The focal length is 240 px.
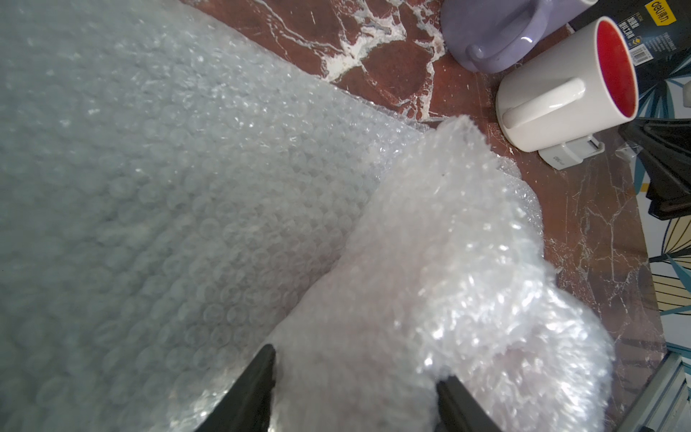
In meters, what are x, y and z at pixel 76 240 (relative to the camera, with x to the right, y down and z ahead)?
(-0.112, 0.010, 0.100)

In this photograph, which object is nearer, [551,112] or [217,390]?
[217,390]

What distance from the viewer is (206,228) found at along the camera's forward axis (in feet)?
0.40

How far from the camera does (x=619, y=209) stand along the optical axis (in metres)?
0.39

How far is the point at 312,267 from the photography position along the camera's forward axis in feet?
0.47

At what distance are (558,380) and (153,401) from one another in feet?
0.54

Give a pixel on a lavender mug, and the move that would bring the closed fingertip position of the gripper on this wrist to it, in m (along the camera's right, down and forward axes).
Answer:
[497,34], offset (0.124, -0.188, 0.101)

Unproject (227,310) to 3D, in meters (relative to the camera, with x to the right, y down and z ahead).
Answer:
(-0.059, 0.045, 0.122)

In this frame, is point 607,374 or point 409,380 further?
point 607,374

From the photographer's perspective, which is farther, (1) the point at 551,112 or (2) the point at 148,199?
(1) the point at 551,112

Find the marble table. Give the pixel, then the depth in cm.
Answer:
[598, 231], 34.2 cm

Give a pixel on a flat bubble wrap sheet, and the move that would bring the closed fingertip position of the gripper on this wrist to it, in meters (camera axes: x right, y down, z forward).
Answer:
[150,187], offset (-0.090, -0.062, 0.017)

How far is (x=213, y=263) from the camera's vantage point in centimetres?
12.1

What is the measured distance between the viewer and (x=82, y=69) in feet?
0.35

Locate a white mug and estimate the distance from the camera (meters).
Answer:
(553, 101), 0.193 meters

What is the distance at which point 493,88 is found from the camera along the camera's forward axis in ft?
0.86

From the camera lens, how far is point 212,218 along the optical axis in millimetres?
123

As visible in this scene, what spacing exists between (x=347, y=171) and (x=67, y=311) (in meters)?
0.15

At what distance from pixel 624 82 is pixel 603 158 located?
220 mm

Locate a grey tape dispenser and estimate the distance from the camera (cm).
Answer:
[568,153], 27.4 cm

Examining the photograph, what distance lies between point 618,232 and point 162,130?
579 millimetres

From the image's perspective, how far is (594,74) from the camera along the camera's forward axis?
0.609ft
